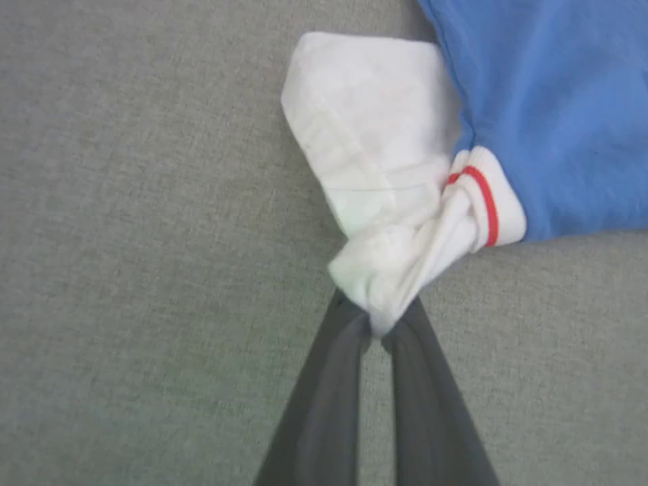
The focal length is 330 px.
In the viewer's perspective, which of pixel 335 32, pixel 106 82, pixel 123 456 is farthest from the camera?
pixel 335 32

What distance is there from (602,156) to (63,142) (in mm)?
234

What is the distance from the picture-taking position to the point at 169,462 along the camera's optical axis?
0.392ft

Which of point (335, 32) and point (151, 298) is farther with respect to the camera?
point (335, 32)

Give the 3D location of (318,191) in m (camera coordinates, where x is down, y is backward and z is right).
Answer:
(-0.022, -0.140, -0.002)

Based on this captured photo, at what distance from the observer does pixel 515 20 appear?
161mm

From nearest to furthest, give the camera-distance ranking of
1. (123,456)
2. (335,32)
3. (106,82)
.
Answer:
(123,456), (106,82), (335,32)

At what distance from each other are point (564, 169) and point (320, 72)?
114 mm

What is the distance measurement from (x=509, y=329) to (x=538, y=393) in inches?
1.21

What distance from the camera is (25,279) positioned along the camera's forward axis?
0.401ft

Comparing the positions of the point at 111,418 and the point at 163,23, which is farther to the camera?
the point at 163,23

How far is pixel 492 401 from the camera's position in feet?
0.43

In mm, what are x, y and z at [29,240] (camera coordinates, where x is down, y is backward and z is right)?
(-1, -124, -105)

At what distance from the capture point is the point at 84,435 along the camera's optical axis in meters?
0.12

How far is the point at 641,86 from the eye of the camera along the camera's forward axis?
0.17 metres

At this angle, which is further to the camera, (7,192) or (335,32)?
(335,32)

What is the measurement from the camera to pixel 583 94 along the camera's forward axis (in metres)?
0.15

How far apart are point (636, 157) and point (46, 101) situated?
265 millimetres

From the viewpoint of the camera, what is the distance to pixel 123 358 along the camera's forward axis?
0.12 meters

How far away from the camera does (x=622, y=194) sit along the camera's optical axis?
134 mm

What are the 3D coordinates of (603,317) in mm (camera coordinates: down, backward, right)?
(37, -145, 136)

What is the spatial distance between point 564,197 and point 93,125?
194 millimetres

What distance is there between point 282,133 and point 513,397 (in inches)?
5.97
